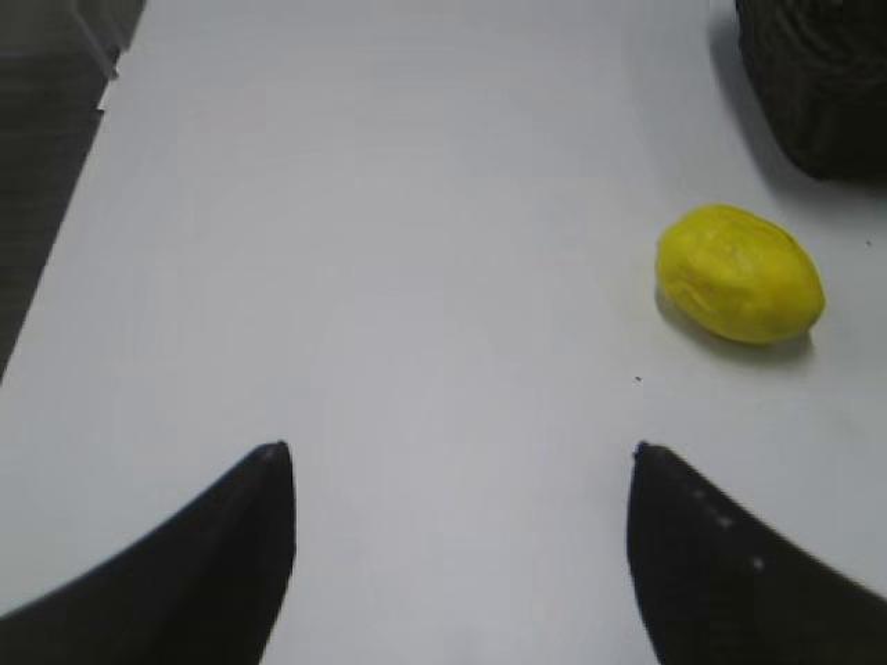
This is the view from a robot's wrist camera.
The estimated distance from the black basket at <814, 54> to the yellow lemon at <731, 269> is 5 inches.
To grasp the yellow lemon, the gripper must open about 2 inches.
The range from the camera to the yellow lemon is 13 inches.
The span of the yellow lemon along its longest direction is 3 inches.
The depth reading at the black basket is 14 inches.
